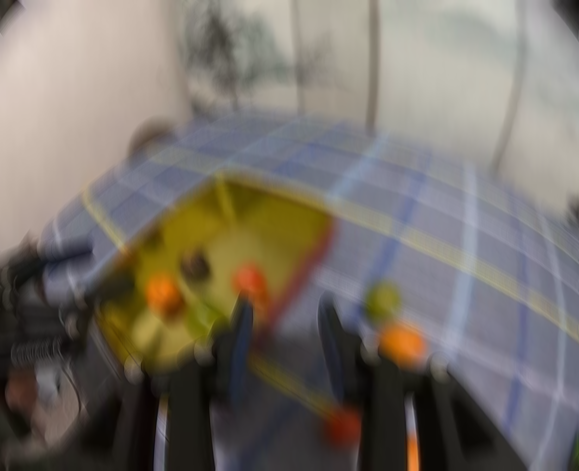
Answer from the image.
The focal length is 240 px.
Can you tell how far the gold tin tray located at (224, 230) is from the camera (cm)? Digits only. 30.1
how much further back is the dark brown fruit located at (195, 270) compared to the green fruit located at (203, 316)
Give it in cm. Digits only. 5.4
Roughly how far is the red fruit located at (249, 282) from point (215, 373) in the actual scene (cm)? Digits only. 15.0
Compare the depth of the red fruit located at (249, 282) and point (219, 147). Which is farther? point (219, 147)
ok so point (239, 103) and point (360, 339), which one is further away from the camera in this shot point (239, 103)
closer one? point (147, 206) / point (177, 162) point (147, 206)
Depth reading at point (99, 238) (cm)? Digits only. 31.5
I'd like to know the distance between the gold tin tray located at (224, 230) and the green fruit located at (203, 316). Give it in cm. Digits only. 13.9
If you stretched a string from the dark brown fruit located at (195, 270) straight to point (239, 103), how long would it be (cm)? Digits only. 142.2
